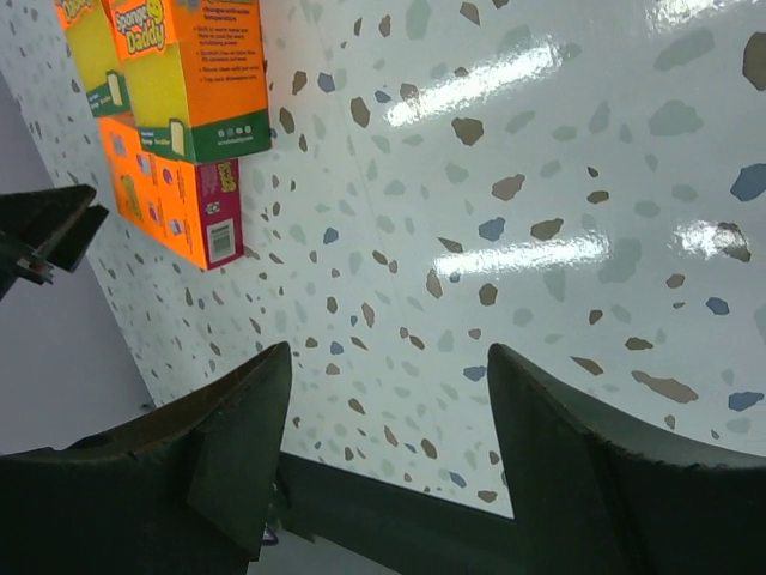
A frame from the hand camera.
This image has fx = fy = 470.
**Gripper's leading side when heading for the orange pack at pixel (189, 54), camera view: right or left?**
Left.

**When laying out callouts, which side of the orange pack, left or right, is farther from the gripper?**
Left.

